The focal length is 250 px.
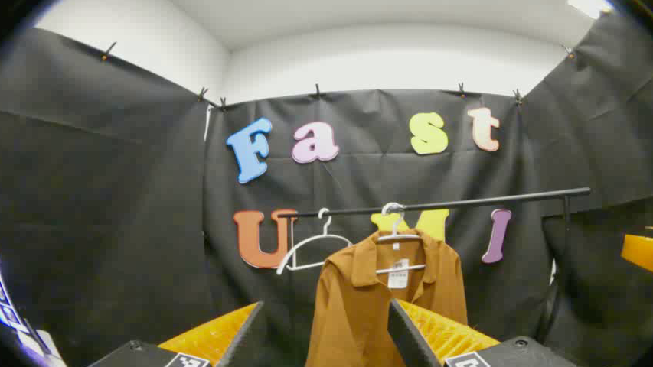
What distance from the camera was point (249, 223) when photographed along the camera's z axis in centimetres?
102.8

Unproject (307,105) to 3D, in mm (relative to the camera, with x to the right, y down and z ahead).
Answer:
(-92, -430, 1123)

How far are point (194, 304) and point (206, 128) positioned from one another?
37.59 inches

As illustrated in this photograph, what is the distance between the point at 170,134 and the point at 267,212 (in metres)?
0.596

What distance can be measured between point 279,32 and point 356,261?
81.27 inches

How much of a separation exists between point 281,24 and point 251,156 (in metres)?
1.427

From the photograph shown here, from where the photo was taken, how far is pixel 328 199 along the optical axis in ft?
3.350

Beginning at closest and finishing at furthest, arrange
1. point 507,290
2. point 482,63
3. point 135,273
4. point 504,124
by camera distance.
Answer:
point 135,273 → point 507,290 → point 504,124 → point 482,63

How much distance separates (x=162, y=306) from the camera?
0.681 metres

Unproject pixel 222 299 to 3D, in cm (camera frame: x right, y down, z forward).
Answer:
(-50.6, 62.2, 97.6)

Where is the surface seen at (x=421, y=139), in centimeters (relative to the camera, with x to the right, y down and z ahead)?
(41.6, -22.5, 100.8)

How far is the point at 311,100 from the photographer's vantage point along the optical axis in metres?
1.125

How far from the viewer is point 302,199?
104.1 centimetres

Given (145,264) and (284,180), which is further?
(284,180)

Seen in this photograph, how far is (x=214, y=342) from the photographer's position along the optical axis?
0.086m

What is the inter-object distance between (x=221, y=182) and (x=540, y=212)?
1503mm

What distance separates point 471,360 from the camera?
0.194 ft

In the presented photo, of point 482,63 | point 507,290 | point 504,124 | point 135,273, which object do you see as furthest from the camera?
point 482,63

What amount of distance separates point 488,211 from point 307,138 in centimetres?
89.1

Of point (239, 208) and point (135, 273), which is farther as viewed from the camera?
point (239, 208)

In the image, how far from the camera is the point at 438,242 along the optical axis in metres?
0.533

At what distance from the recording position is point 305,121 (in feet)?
3.628
